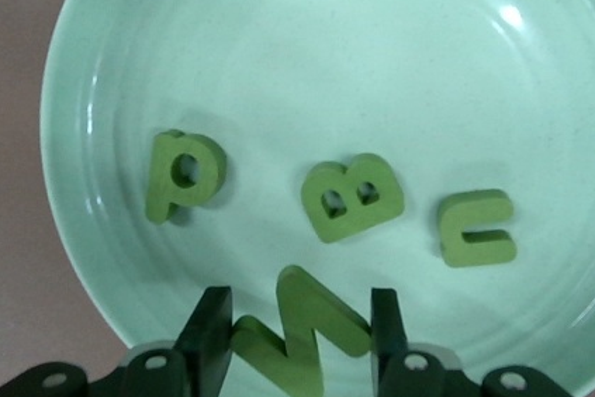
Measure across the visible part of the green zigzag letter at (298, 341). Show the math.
True size ≈ 3.0 cm
Edge pixels: (267, 378), (336, 297)
Apparent size = √((336 - 267)² + (378 - 297)²) = 106 px
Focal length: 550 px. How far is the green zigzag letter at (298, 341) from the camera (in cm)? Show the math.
Depth = focal length × true size / apparent size = 550 × 3.0 / 106 = 15.6 cm
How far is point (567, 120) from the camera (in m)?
0.170
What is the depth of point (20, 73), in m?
0.194
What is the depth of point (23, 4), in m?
0.189
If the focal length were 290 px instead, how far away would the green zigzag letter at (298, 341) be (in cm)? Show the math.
Depth = focal length × true size / apparent size = 290 × 3.0 / 106 = 8.2 cm
